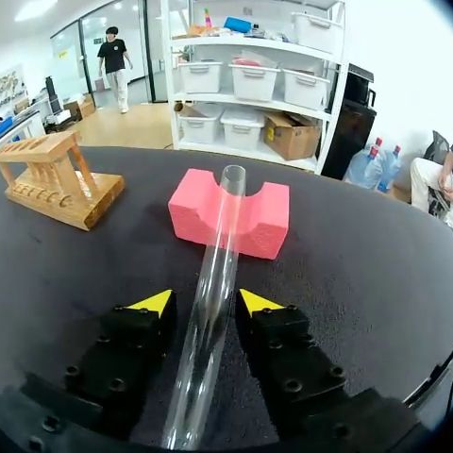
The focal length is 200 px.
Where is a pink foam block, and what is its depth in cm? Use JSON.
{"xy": [257, 215], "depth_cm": 12.6}
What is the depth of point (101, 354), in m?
0.053
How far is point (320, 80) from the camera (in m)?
0.828
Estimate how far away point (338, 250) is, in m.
0.147
